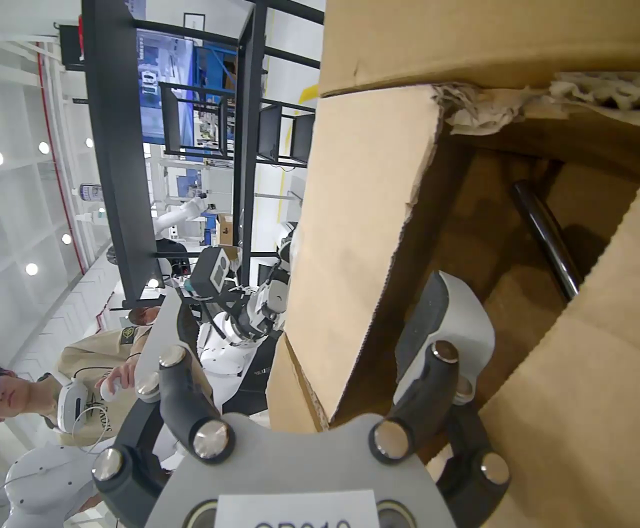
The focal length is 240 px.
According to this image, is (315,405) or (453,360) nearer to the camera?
(453,360)

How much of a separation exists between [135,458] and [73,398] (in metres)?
0.99

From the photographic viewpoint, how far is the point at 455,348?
73 mm

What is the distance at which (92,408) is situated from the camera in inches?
27.34

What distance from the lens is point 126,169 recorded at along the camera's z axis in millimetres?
599

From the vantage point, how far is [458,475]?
62 mm

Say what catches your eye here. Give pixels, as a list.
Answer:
- black rod (545, 241)

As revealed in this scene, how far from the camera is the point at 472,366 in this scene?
0.08m

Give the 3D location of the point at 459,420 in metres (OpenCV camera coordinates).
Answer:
(0.046, 0.051, 0.073)

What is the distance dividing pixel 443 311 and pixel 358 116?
0.12 meters

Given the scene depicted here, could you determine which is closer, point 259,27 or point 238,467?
point 238,467

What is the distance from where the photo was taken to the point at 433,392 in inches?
2.59

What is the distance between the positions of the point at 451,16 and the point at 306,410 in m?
0.26

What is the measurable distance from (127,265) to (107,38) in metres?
0.51

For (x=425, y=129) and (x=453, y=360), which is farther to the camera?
(x=425, y=129)

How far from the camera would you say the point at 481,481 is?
0.06 meters

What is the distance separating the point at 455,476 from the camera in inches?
2.47

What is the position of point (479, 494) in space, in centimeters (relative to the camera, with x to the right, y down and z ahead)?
(4.1, 5.9, 5.5)
